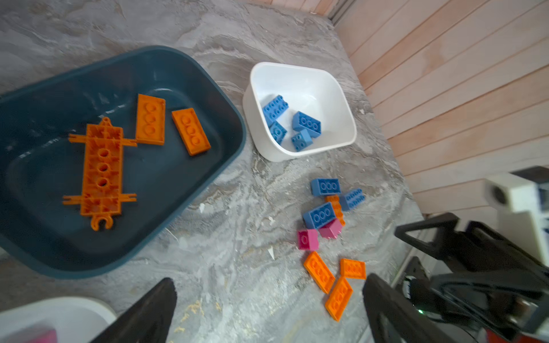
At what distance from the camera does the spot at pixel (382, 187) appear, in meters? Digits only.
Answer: 0.542
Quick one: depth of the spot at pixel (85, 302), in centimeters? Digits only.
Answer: 15.3
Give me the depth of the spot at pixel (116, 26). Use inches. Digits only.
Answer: 11.3
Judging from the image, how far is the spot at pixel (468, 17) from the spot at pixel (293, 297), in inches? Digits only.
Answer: 28.8
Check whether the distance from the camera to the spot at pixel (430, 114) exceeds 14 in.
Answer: Yes
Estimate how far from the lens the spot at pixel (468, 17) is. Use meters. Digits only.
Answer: 0.474
